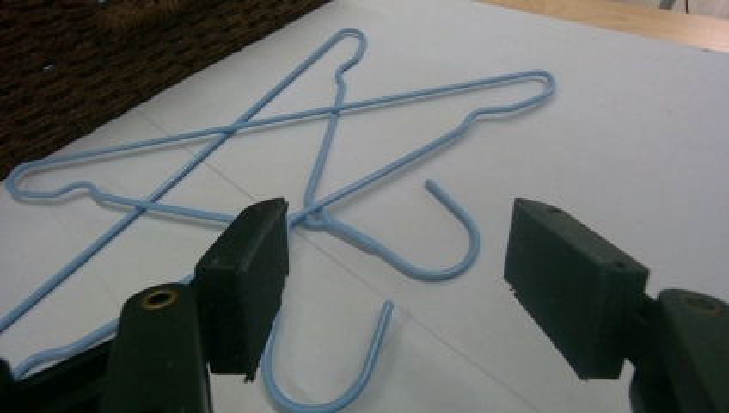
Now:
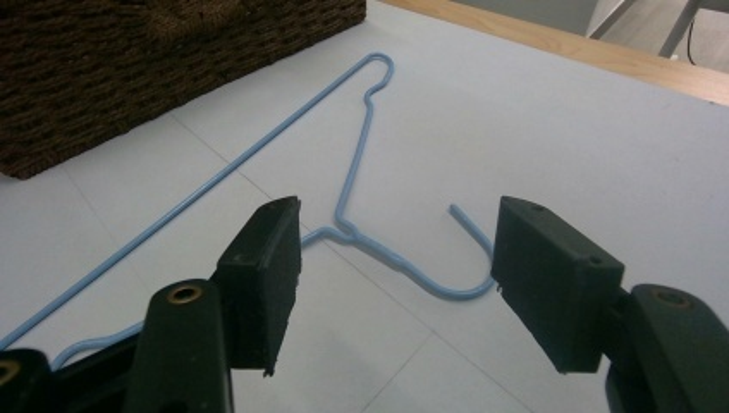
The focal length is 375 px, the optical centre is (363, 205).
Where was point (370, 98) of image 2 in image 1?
[342, 76]
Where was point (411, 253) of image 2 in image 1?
[385, 235]
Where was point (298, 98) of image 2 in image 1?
[267, 83]
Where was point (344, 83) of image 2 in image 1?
[315, 63]
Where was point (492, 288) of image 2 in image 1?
[473, 266]
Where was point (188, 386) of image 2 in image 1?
on the gripper
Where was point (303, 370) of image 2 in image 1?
[271, 367]
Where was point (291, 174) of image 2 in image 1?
[259, 162]
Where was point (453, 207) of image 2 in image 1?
[429, 182]
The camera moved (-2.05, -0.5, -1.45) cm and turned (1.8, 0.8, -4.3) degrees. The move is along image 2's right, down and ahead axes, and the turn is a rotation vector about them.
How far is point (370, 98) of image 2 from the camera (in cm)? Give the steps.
Same point in image 1: (342, 76)
Lens distortion: small
Corrected for the turn = (342, 76) rotated by (-1.8, -0.8, 4.3) degrees = (346, 88)
Parallax in x = 346 - 370 = -24 px
Pixels from centre = 346 - 363 = -17 px
Depth = (focal length * move right - pixels from centre * move ahead) / parallax = (375 * (-2.05) - (-17) * (-1.45)) / (-24) = (-768.75 - 24.65) / (-24) = -793.4 / (-24) = 33.1 cm
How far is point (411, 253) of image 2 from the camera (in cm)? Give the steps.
Same point in image 1: (385, 235)
Lens distortion: small
Corrected for the turn = (385, 235) rotated by (-1.8, -0.8, 4.3) degrees = (377, 248)
Parallax in x = 377 - 411 = -34 px
Pixels from centre = 377 - 363 = 14 px
Depth = (focal length * move right - pixels from centre * move ahead) / parallax = (375 * (-2.05) - 14 * (-1.45)) / (-34) = (-768.75 - (-20.3)) / (-34) = -748.45 / (-34) = 22.0 cm
